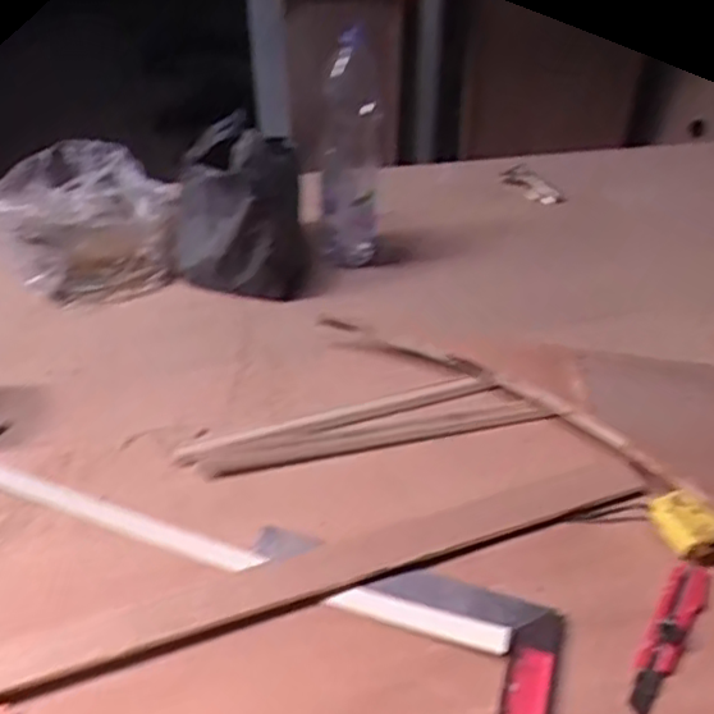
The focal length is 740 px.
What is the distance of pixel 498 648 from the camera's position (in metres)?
0.643

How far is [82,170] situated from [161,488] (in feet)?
1.824

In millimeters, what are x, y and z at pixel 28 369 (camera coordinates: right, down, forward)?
(-412, 15, 924)

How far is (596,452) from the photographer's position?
805 mm

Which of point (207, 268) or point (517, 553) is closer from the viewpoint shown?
point (517, 553)

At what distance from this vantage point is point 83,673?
0.643 m

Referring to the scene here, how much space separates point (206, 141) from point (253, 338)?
0.283m

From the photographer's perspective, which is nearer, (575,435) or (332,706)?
(332,706)

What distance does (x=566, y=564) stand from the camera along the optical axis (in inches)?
28.19

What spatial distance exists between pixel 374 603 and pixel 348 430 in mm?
233

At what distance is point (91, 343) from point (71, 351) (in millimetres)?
27

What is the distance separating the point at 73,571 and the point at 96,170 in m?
0.623

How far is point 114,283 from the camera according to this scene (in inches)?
39.88

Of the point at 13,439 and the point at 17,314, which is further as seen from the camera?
the point at 17,314

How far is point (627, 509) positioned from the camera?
747 millimetres

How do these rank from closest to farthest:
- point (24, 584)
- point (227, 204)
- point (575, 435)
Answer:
point (24, 584), point (575, 435), point (227, 204)

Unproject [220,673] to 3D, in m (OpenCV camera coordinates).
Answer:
(-0.119, 0.277, 0.645)

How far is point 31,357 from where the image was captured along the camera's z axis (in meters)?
0.936

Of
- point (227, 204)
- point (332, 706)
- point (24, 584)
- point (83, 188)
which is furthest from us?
point (83, 188)

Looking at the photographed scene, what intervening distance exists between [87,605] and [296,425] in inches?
11.38

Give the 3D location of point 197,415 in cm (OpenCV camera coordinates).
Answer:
(-18.8, 6.9, 86.9)

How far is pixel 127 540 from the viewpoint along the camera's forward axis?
0.740 metres

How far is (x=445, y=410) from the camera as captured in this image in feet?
2.848
